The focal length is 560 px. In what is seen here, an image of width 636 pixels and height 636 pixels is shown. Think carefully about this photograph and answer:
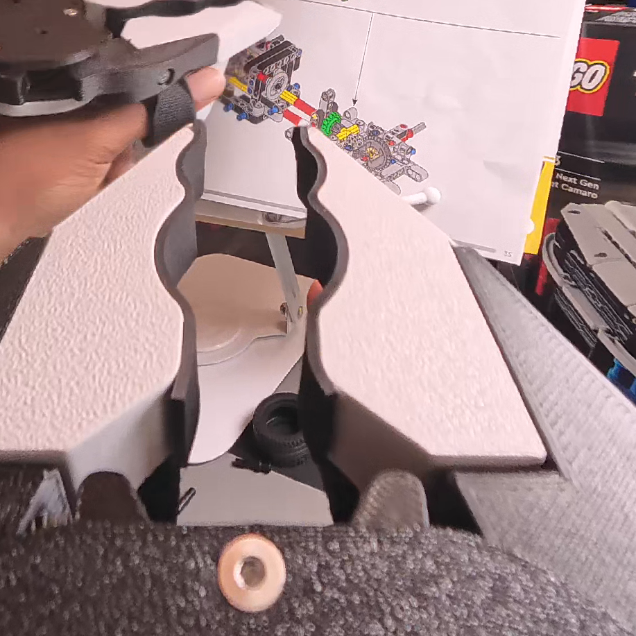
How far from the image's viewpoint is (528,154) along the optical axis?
298mm

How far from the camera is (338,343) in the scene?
80 millimetres

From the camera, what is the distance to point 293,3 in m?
0.287

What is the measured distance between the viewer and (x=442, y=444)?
7.2 centimetres

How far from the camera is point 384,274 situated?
90 millimetres

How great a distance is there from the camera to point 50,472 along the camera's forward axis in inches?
2.55

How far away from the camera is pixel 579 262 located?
0.349m

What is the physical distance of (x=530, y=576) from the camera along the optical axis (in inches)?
2.33
